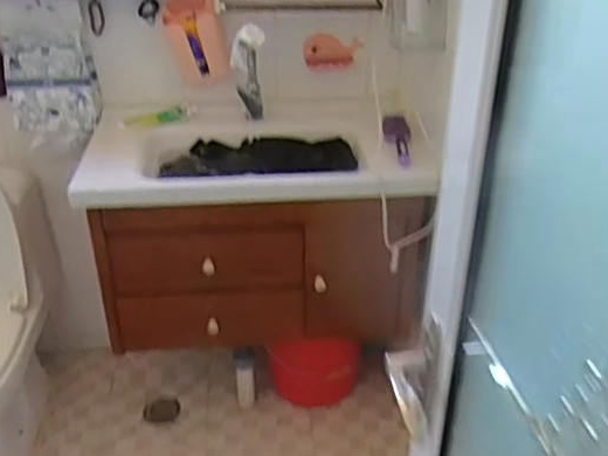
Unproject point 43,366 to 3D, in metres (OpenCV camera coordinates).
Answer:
(-0.776, 0.413, 1.979)

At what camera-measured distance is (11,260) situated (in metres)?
1.645

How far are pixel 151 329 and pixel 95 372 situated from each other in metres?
0.544

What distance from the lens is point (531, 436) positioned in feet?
1.870

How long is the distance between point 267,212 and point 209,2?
53.0 centimetres

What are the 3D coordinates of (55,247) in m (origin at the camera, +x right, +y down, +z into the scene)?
(-0.707, 0.055, 1.888)

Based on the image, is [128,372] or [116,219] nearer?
[116,219]

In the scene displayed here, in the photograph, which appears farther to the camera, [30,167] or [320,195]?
[30,167]

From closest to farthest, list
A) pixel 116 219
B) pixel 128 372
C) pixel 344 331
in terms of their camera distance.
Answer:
pixel 116 219 < pixel 344 331 < pixel 128 372

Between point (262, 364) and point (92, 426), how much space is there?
501 millimetres

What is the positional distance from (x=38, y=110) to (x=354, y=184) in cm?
81.0

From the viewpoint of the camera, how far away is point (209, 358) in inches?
81.62

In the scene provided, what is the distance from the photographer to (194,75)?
1654mm

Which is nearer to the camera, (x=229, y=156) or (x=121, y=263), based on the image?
(x=121, y=263)

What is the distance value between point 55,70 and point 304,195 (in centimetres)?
68.7

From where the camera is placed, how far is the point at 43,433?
184.2cm

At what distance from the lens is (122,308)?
1.564m

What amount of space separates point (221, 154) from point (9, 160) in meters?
0.549

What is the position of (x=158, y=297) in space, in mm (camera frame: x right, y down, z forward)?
(-346, 166, 1575)

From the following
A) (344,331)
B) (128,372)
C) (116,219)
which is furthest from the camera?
(128,372)

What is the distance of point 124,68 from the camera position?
64.99 inches

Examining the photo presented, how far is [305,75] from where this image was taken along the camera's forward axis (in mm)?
1753

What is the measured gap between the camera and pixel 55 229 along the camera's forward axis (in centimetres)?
186.1
